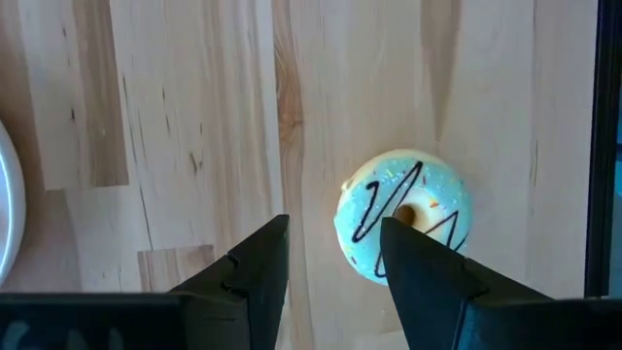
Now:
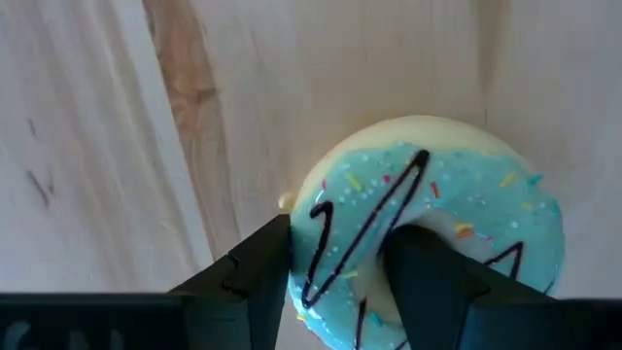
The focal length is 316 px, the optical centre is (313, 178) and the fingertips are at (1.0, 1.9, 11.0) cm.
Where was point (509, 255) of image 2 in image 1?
[452, 217]
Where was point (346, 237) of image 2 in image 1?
[382, 201]
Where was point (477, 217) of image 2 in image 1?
[440, 196]
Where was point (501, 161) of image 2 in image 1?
[450, 171]
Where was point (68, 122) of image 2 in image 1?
[221, 129]
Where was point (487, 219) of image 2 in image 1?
[444, 198]
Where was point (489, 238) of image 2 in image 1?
[444, 208]
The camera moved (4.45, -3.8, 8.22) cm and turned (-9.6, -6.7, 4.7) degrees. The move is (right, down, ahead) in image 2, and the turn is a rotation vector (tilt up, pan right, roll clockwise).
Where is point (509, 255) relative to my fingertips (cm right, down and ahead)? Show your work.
In image 1: (452, 217)
Lens distortion: small
Corrected for the turn = (452, 217) rotated by (9.6, 6.7, -4.7) degrees = (499, 151)
Disparity in y = 151 - 255 = -104 px
Pixels from centre = 151 - 178 = -27 px
Depth = (focal length * move down - pixels from centre * move ahead) / disparity = (316 * (-3.8) - (-27) * 8.22) / (-104) = (-1200.8 - (-221.94)) / (-104) = -978.86 / (-104) = 9.4 cm
Right of the camera = (x - centre x) * depth / focal length = (509 - 313) * 9.4 / 316 = 5.8 cm
Down from the camera = (y - centre y) * depth / focal length = (255 - 178) * 9.4 / 316 = 2.3 cm
From the fingertips = (right, down, depth) - fingertips = (5.8, 2.3, 9.4) - (1.0, 1.9, 11.0) = (4.8, 0.4, -1.6) cm
Between the fingers? maybe
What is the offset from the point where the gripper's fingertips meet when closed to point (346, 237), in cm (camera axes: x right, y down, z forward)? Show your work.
In image 1: (382, 201)
Lens distortion: small
Corrected for the turn = (382, 201) rotated by (9.6, 6.7, -4.7) degrees = (422, 140)
Disparity in y = 140 - 237 = -97 px
Pixels from centre = 140 - 178 = -38 px
Depth = (focal length * move down - pixels from centre * move ahead) / disparity = (316 * (-3.8) - (-38) * 8.22) / (-97) = (-1200.8 - (-312.36)) / (-97) = -888.44 / (-97) = 9.2 cm
Right of the camera = (x - centre x) * depth / focal length = (346 - 313) * 9.2 / 316 = 1.0 cm
Down from the camera = (y - centre y) * depth / focal length = (237 - 178) * 9.2 / 316 = 1.7 cm
From the fingertips = (right, down, depth) - fingertips = (1.0, 1.7, 9.2) - (1.0, 1.9, 11.0) = (0.0, -0.2, -1.8) cm
Between the fingers? yes
